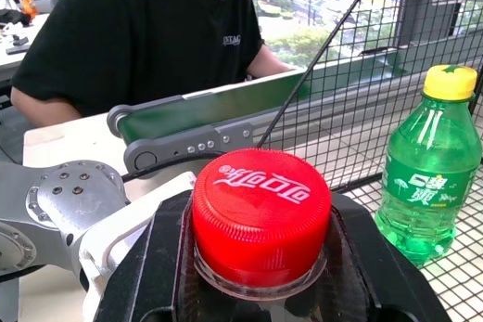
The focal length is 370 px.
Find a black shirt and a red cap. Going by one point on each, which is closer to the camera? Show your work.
Black shirt: at (145, 21), depth ≈ 67.9 cm
Red cap: at (260, 214), depth ≈ 7.0 cm
Depths: 7.0 < 67.9
Closer: red cap
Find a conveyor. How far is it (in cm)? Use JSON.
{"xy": [210, 123], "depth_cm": 42.9}
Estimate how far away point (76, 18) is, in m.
0.626
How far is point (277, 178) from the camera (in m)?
0.081
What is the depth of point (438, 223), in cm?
26.5
